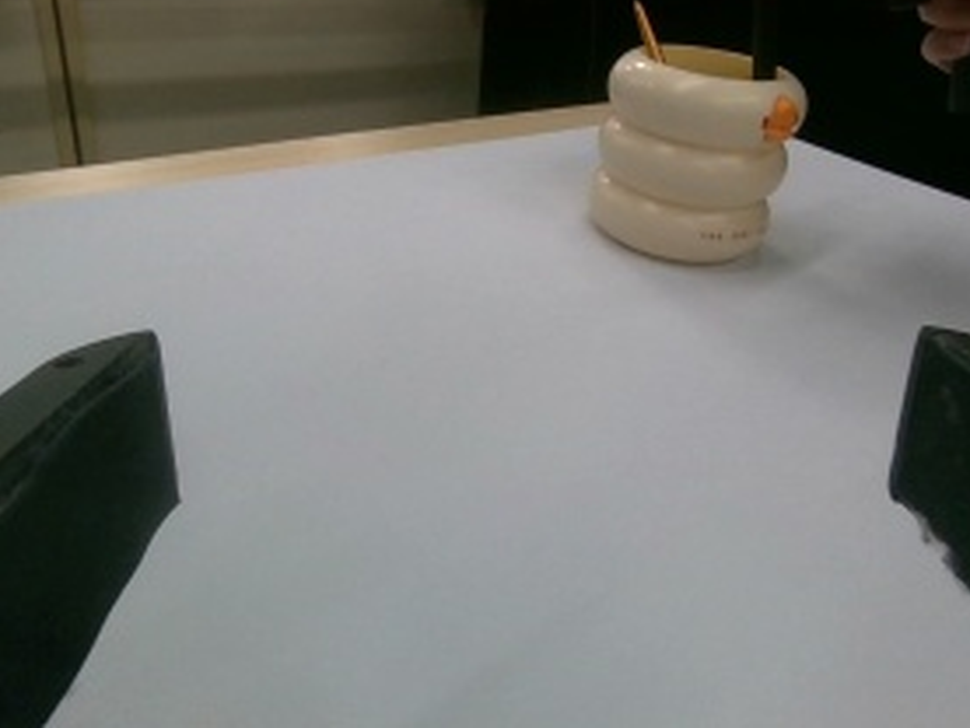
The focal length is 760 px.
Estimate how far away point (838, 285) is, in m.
0.41
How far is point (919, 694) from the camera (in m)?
0.20
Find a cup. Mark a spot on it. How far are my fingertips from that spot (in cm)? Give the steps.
Where the fingertips would meet: pixel (520, 358), depth ~ 11.4 cm
Cup: pixel (698, 124), depth ~ 36.9 cm
Ahead = object depth - fingertip depth = 36.9 - 11.4 = 25.5 cm
Right of the fingertips ~ 10.9 cm
Down from the fingertips ~ -9.7 cm
Straight-line distance = sqrt(ahead**2 + right**2 + down**2) = sqrt(25.5**2 + 10.9**2 + (-9.7)**2) = 29.4 cm
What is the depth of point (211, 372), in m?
0.29
